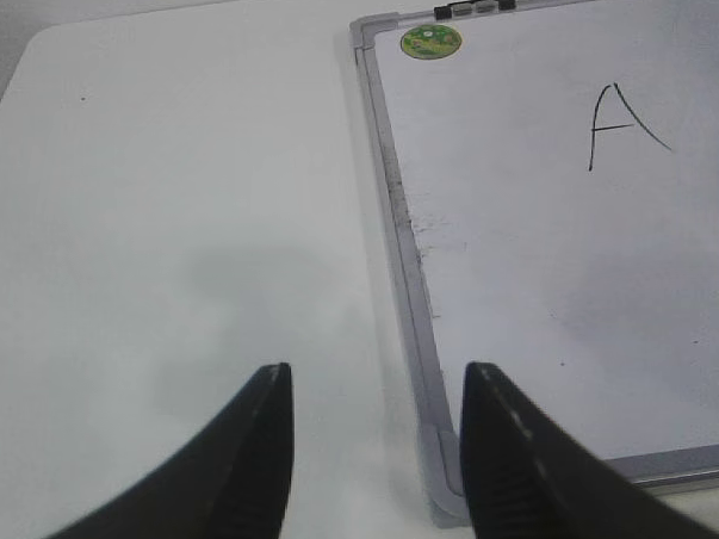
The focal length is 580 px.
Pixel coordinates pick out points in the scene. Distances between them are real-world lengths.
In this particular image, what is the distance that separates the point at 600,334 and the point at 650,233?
0.286 ft

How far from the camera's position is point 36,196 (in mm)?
466

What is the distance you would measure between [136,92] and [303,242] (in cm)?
24.8

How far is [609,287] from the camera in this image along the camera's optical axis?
1.174 ft

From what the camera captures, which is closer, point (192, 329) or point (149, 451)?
point (149, 451)

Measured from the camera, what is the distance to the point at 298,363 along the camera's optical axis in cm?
35.7

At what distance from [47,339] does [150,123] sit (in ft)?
0.689

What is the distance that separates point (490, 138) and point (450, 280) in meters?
0.136

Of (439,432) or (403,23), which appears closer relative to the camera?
(439,432)

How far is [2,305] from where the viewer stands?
405mm

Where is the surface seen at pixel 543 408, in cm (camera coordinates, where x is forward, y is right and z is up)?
(31.9, 9.9, -7.5)

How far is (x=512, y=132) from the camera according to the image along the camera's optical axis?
1.461 feet

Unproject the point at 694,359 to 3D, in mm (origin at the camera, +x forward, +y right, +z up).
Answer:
(326, 185, -49)

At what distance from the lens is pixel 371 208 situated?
425mm

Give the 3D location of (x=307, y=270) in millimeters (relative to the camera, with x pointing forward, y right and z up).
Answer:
(398, -36, 0)

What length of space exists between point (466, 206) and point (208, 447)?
342 mm

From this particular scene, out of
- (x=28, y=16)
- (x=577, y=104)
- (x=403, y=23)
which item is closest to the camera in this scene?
(x=577, y=104)

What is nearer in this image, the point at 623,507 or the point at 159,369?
the point at 623,507

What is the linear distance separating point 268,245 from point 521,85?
246mm

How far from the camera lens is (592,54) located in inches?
19.38

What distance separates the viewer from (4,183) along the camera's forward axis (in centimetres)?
47.9

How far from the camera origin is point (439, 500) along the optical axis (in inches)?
11.50

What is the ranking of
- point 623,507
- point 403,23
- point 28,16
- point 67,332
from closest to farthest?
point 623,507 → point 67,332 → point 403,23 → point 28,16
